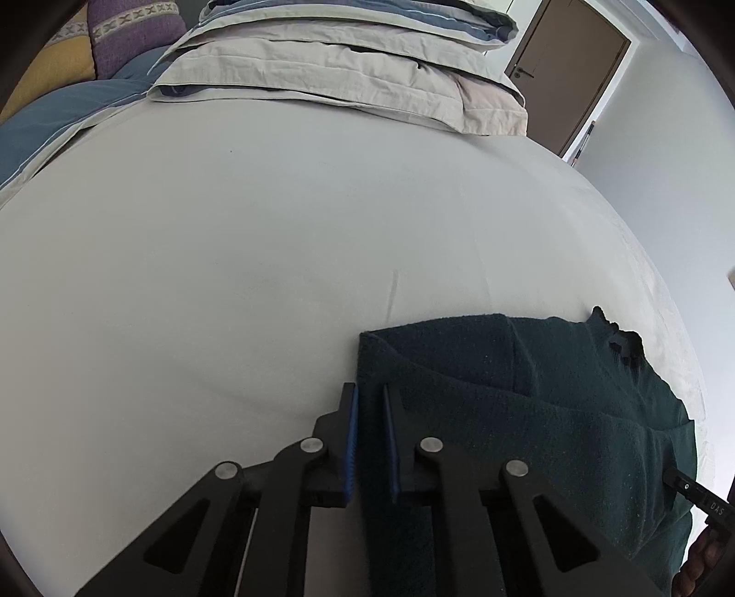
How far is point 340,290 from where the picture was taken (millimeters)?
156

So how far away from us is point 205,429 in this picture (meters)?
0.097

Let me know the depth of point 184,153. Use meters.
0.202

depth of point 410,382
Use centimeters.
12.4

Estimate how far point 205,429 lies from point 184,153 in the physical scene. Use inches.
10.3

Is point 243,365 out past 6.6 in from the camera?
No

